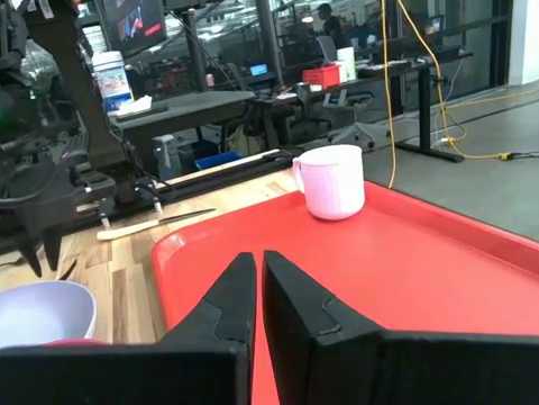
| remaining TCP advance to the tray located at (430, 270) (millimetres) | 235 |
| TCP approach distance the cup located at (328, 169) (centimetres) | 37.9 |
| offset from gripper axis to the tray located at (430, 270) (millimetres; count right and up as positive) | [208, -143] |
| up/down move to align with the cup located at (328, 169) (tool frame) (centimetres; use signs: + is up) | -7.3 |
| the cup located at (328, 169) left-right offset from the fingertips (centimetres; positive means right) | 13.2 |
